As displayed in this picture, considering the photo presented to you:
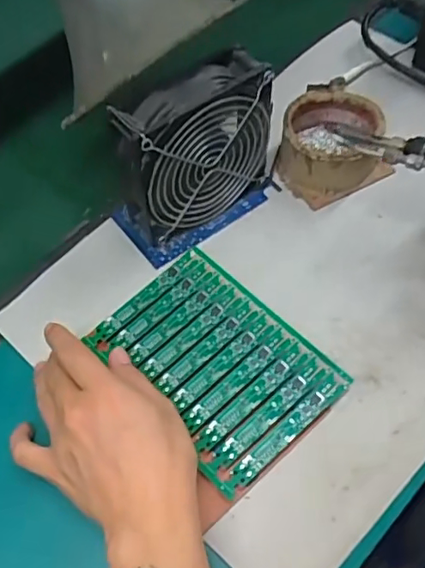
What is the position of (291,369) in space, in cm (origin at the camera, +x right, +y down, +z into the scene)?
(5.6, 6.3, 40.2)

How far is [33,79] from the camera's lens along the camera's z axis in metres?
0.625

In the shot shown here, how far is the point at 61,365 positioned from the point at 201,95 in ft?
0.690

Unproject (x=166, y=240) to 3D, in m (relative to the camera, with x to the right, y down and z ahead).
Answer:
(-0.040, -0.036, 0.481)

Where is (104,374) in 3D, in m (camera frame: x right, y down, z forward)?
(-0.070, 0.059, 0.352)

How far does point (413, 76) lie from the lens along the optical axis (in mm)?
583

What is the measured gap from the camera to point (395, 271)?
471mm

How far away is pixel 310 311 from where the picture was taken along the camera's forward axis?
448 mm

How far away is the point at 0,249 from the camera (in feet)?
1.722

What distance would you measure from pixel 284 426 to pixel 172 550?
123 millimetres

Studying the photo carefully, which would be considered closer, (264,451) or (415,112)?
(264,451)

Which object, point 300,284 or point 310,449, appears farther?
point 300,284

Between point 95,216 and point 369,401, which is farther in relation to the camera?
point 95,216

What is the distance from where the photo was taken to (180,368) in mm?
408

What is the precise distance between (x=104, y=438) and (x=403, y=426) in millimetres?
209

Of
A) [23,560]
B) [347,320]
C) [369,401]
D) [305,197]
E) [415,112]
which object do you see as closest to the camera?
[23,560]

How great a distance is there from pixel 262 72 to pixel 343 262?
0.163m

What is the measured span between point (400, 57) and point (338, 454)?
0.424 m

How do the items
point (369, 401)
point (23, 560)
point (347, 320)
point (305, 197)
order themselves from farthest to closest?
point (305, 197) > point (347, 320) > point (369, 401) > point (23, 560)

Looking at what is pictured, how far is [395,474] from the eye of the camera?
0.372 m

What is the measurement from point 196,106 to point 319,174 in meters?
0.144

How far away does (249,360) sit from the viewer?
0.408m

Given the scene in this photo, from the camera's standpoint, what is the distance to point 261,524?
35.6 centimetres
